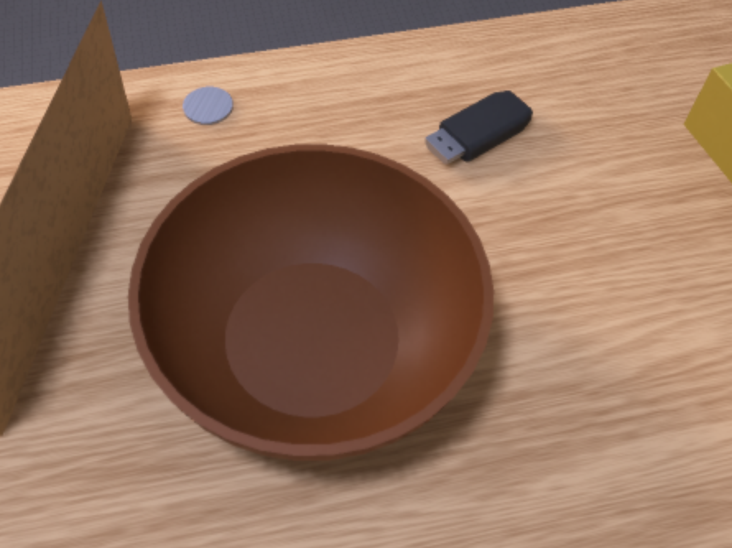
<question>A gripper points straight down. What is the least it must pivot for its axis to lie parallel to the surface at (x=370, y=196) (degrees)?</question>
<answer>24</answer>
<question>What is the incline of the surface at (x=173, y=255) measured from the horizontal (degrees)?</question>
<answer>67</answer>
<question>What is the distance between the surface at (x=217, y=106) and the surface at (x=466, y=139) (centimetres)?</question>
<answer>10.2</answer>
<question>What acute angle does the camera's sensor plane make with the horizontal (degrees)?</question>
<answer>33</answer>
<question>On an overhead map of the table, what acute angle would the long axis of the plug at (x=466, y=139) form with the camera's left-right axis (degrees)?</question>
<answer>37</answer>
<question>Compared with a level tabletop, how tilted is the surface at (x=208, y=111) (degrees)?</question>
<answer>0</answer>
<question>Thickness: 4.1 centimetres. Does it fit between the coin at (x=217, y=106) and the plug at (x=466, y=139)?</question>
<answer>Yep.</answer>
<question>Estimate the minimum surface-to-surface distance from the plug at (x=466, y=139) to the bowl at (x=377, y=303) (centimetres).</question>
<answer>4.4</answer>
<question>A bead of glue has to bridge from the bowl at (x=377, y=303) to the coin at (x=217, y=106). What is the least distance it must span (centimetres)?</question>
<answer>6.1</answer>
